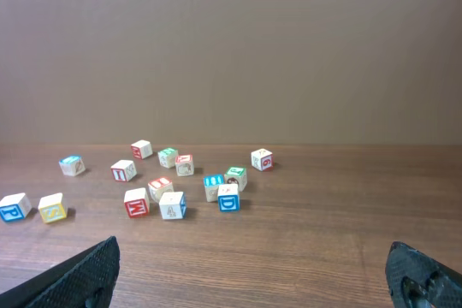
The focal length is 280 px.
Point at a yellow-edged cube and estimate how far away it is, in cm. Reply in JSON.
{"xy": [53, 210], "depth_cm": 42.0}
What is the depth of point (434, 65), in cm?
51.9
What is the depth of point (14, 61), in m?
0.64
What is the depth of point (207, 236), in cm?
37.5
